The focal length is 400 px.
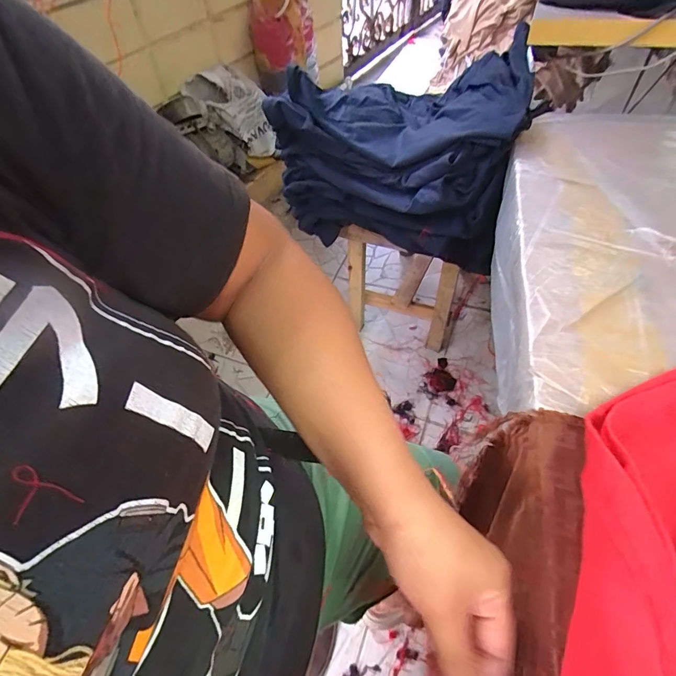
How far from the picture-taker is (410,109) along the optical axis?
88.3 cm

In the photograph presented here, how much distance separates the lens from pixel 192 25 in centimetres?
131.7

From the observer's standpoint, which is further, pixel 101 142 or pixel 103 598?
pixel 101 142

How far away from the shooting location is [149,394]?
0.526 feet

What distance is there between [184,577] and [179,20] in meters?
1.652

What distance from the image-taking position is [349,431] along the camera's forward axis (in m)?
0.240

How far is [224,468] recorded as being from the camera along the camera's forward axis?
23.3 centimetres

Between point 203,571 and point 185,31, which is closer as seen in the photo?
point 203,571

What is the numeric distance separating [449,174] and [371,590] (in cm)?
58.2

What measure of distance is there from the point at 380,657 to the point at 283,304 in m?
0.797

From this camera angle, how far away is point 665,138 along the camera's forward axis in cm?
58.5

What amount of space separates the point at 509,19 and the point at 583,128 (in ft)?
2.004

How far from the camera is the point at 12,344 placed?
5.05 inches

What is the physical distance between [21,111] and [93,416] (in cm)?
10.7

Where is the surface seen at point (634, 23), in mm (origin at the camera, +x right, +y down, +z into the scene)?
(460, -486, 622)

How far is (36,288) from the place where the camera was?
0.442 ft

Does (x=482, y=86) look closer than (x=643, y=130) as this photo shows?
No

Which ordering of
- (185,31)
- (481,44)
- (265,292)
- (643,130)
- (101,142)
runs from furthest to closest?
(185,31), (481,44), (643,130), (265,292), (101,142)

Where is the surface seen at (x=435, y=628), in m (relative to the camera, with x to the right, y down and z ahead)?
(0.052, 0.155, 0.215)

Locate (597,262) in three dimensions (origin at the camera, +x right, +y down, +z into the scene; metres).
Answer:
(0.273, -0.079, 0.423)

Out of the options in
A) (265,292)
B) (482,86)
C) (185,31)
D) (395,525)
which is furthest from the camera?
(185,31)

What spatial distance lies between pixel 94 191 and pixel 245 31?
5.555 feet

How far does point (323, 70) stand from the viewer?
6.686ft
